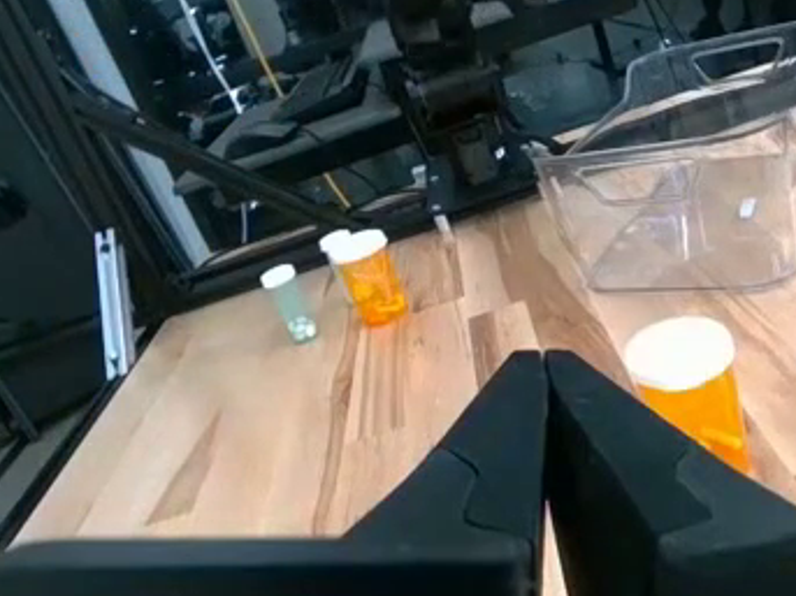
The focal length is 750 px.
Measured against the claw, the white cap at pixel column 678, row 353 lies right.
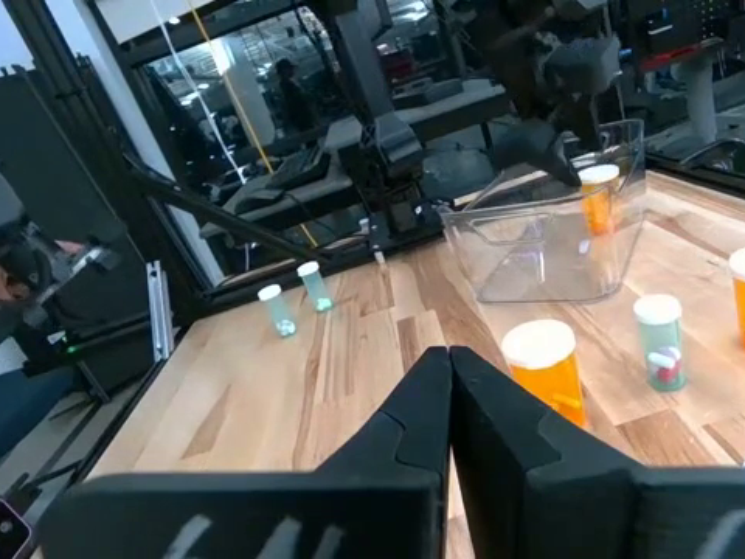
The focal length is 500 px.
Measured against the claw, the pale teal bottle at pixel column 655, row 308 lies right.
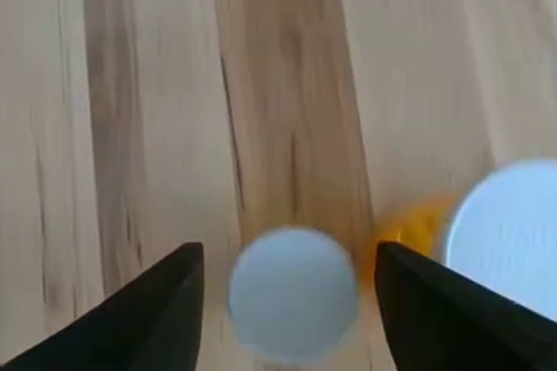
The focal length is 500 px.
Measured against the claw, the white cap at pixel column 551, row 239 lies right.
